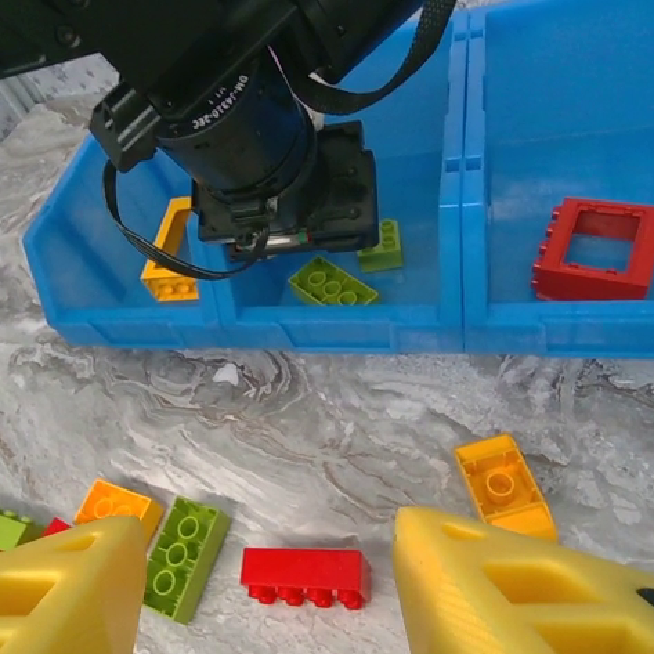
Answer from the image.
(1) Seen by the camera, which item is not farther right, the red lego at [639, 224] or the lime green brick at [194, 531]?
Solution: the lime green brick
(2) If I'm looking into the lens and want the lime green brick at [194, 531] moved next to the red lego at [639, 224], do I move it to my left or right?
Solution: left
